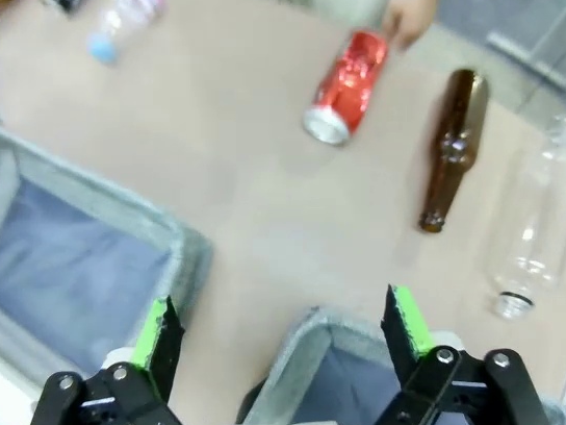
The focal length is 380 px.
Of the spot at x=37, y=6 and the spot at x=383, y=285, which lies nearer to the camera?
a) the spot at x=37, y=6
b) the spot at x=383, y=285

b

Tell me the depth offset from the spot at x=397, y=283 to the spot at x=227, y=3.
a) 125 millimeters
b) 75 millimeters

b

How far away does the spot at x=111, y=106 sit from the point where this was shot?
a) 239 millimeters
b) 408 millimeters
c) 1188 millimeters
d) 696 millimeters

b

